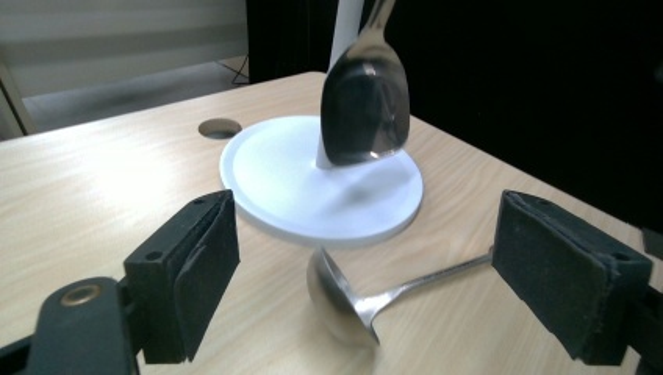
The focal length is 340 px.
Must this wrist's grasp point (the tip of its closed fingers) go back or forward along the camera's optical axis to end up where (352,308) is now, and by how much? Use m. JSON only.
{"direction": "forward", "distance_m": 0.070}

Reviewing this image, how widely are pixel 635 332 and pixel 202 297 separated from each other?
3.35 inches

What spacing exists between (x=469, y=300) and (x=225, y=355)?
0.181 m

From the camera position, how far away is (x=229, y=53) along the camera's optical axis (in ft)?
5.383

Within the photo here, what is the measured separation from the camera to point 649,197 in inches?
30.48

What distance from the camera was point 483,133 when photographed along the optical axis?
95.5 cm

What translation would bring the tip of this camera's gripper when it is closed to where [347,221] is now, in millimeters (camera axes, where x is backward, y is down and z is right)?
(-181, 23, 5)

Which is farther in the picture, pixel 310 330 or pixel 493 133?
pixel 493 133

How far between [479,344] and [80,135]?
414mm

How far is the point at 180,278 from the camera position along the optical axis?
66 millimetres

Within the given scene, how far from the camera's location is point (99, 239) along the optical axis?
25.4cm

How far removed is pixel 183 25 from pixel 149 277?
5.302 ft

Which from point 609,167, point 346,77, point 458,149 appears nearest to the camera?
point 346,77

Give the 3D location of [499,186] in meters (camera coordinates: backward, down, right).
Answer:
(-0.389, 0.000, 0.196)

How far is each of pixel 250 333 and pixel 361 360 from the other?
2.85 inches

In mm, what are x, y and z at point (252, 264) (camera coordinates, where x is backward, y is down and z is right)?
(-256, 59, -59)

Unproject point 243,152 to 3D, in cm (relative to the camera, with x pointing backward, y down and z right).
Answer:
(-34.7, -3.5, -8.9)

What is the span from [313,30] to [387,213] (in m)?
1.172

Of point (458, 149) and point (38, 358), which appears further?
point (458, 149)

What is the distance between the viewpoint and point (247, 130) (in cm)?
38.1

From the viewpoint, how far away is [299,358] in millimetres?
208

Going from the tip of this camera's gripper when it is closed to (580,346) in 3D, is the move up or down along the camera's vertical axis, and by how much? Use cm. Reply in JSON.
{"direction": "down", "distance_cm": 2.5}

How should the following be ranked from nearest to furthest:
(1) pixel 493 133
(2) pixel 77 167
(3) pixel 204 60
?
(2) pixel 77 167
(1) pixel 493 133
(3) pixel 204 60

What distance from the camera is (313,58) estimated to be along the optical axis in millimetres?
1373

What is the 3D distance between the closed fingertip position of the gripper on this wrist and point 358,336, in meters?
0.110

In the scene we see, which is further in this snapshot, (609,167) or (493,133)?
(493,133)

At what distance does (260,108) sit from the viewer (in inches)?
17.69
